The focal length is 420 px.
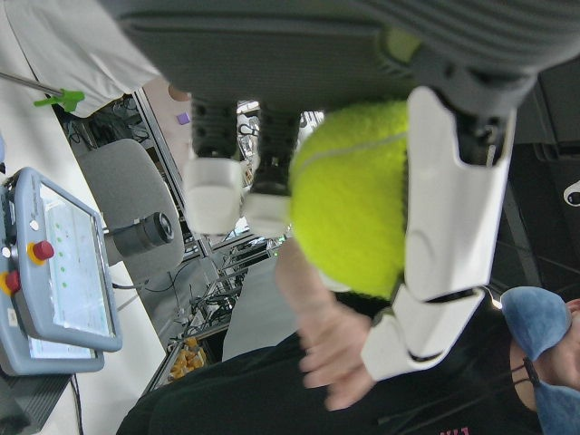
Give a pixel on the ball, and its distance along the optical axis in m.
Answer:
(349, 200), 0.108 m

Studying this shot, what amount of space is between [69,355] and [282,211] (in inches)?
24.48

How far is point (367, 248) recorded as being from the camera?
111 millimetres

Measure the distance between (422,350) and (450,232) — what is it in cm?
3.7

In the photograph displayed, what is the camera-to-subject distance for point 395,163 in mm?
102

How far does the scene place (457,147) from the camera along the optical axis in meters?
0.08

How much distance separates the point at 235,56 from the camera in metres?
0.09

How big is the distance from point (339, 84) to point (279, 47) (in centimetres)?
2.1

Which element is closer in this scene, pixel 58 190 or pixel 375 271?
pixel 375 271

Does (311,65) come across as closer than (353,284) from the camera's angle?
Yes

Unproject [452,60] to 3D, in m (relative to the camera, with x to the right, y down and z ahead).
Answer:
(0.025, -0.024, 0.065)

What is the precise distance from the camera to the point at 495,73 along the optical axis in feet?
0.22

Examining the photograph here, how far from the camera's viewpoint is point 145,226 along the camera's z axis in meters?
1.14

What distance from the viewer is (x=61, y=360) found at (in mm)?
598

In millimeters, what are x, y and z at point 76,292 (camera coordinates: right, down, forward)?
(-332, 118, 646)

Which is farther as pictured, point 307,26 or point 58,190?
point 58,190

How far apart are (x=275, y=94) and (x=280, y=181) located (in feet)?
0.15

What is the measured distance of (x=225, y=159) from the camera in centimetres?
13.7
